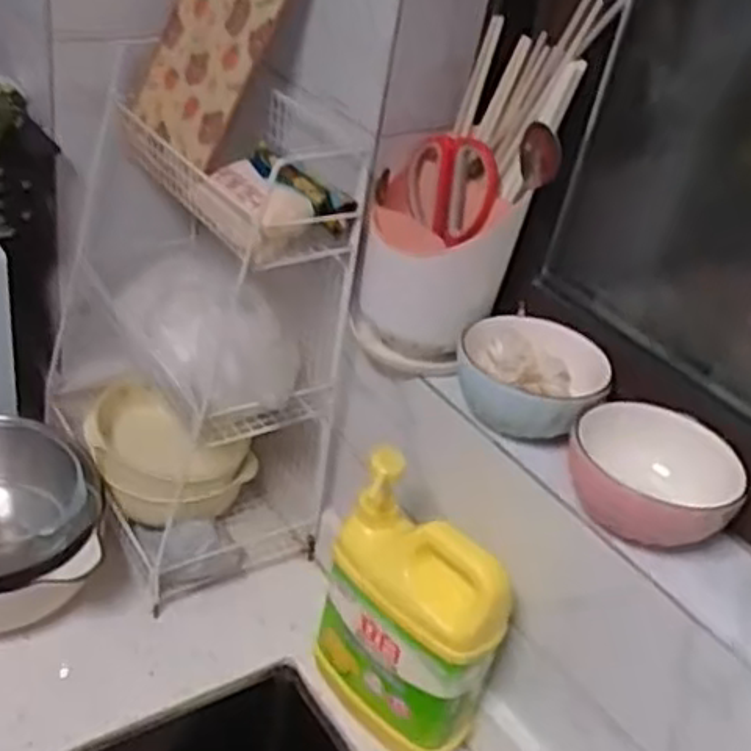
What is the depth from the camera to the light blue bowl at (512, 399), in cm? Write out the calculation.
Edge pixels: (457, 378), (612, 378)
Physical span across the view ≈ 12.1 cm
Span in the image = 612 - 457 = 155 px
Focal length ≈ 960 px
Distance = focal length * physical span / span in the image = 960 * 12.1 / 155 = 74.9 cm
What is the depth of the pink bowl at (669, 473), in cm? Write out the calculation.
Edge pixels: (570, 473), (747, 473)
Physical span across the view ≈ 12.3 cm
Span in the image = 747 - 570 = 177 px
Distance = focal length * physical span / span in the image = 960 * 12.3 / 177 = 66.7 cm
